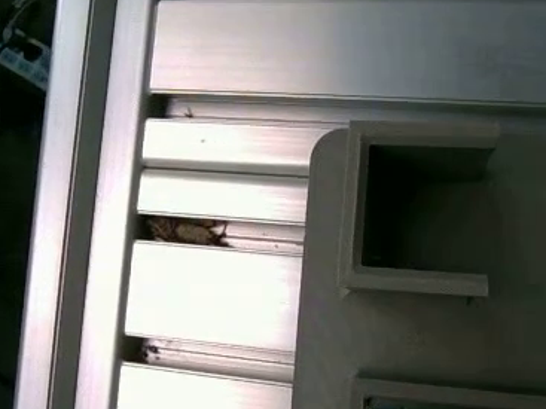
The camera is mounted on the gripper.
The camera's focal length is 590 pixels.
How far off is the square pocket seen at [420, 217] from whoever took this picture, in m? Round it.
0.16 m.
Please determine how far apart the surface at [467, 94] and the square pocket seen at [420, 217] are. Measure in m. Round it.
0.04 m.
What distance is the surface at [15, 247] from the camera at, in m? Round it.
1.00 m.
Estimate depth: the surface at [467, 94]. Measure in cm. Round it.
17 cm.
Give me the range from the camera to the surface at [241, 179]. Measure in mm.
183 mm.
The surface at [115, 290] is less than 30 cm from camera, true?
Yep.
